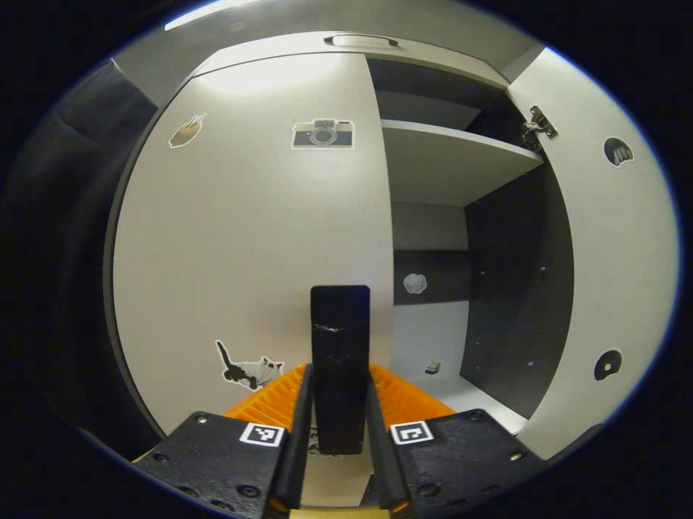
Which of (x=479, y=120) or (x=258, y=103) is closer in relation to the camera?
(x=258, y=103)

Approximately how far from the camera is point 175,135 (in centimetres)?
13.8

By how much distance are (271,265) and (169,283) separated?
0.085 meters

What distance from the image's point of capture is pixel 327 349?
0.113 m

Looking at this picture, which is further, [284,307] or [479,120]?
[479,120]

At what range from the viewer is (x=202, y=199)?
0.135 meters

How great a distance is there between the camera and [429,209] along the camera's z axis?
0.427 meters

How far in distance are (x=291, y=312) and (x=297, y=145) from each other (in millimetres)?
126

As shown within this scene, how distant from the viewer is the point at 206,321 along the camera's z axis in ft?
0.427

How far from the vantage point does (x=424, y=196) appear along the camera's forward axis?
1.298ft

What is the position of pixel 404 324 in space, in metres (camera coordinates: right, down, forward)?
(0.113, 0.141, 0.419)

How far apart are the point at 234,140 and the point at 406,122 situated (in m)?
0.176

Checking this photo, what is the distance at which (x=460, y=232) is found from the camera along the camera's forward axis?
42.5 centimetres

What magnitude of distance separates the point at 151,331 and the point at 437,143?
355 mm

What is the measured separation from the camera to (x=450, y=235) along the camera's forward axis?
1.394 ft

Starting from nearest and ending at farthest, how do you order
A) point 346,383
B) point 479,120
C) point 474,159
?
point 346,383 < point 474,159 < point 479,120

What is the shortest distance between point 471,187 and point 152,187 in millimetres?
434

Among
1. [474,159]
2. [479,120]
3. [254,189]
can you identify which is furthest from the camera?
[479,120]

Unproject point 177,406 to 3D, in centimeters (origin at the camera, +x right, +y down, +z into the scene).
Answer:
(-15.1, 15.3, 12.4)

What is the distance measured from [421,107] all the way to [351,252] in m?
0.396

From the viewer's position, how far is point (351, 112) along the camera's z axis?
14.2 centimetres

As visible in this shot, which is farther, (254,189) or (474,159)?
(474,159)

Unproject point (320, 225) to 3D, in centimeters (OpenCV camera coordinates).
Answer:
(-1.5, -2.3, 13.6)
